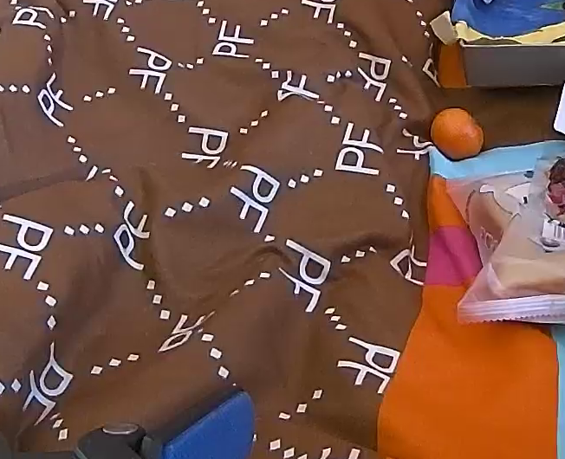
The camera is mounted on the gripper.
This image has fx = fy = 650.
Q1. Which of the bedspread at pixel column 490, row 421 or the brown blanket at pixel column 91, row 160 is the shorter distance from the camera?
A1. the bedspread

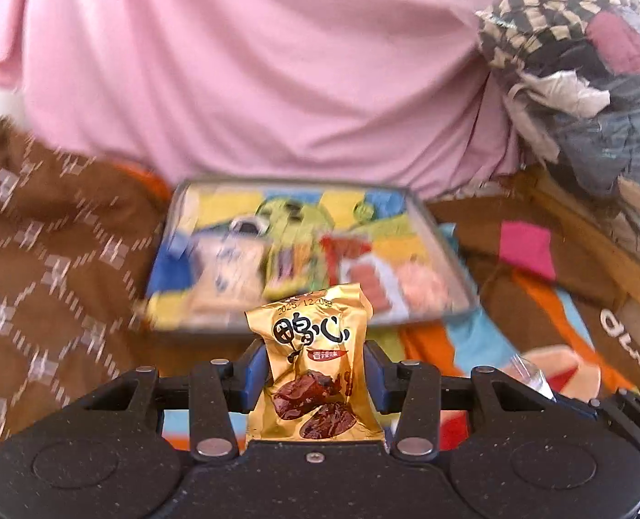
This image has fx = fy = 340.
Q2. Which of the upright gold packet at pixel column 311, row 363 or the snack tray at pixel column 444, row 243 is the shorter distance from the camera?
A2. the upright gold packet

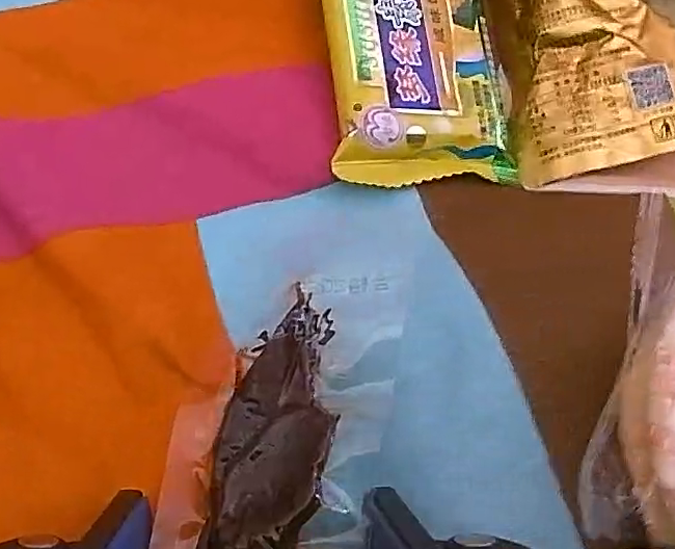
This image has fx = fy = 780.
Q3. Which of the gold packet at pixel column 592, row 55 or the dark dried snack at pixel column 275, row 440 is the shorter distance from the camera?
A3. the dark dried snack

